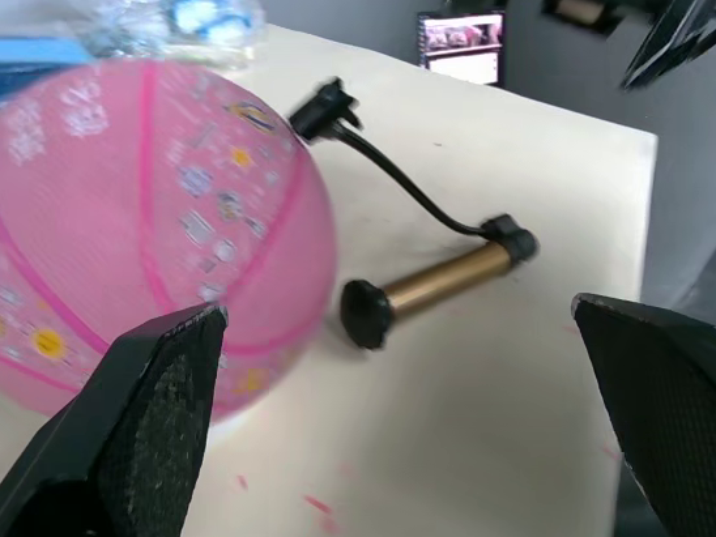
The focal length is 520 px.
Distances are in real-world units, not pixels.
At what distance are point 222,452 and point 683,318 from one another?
23.0 centimetres

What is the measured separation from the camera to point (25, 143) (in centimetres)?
16.4

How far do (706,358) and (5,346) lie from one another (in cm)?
17.6

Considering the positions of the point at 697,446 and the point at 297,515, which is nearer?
the point at 697,446

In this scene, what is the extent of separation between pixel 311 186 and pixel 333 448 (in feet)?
0.455

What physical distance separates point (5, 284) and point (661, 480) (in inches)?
6.69

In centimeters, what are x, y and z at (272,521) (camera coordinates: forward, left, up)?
(23.6, 3.9, -11.6)

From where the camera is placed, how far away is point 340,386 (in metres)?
0.301

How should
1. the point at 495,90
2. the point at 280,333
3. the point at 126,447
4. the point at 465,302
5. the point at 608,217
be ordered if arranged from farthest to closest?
the point at 495,90 > the point at 608,217 > the point at 465,302 > the point at 280,333 > the point at 126,447

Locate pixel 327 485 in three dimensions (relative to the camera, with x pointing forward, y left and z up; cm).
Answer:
(25.2, 1.5, -10.6)

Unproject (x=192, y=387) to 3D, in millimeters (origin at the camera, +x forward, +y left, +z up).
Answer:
(83, 27, -19)

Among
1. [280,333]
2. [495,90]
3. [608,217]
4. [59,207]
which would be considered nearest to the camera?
[59,207]

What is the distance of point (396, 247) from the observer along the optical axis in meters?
0.415

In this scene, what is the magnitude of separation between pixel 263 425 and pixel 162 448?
21.3 cm

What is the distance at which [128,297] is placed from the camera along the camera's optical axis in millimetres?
157

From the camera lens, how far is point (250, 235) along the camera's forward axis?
18.3 centimetres

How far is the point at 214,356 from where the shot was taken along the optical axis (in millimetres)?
97

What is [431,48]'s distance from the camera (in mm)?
1076

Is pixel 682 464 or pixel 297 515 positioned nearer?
pixel 682 464

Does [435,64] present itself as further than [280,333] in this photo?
Yes

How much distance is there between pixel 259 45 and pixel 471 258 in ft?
1.913

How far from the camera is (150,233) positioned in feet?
0.542

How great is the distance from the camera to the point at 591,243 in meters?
0.459
